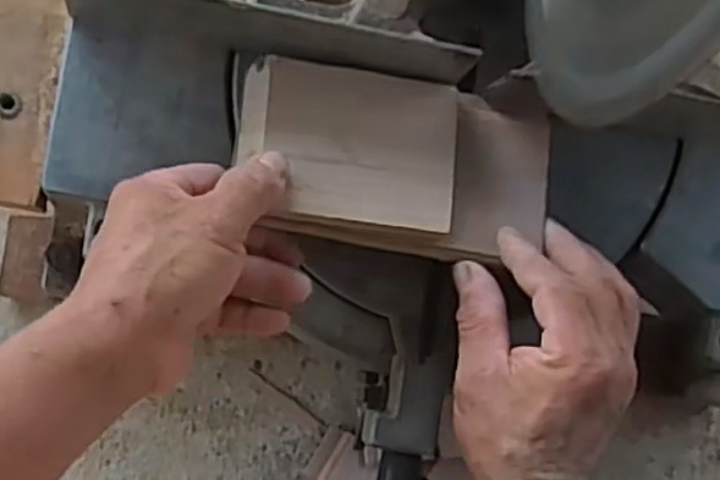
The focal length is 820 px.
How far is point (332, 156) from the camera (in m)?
0.43
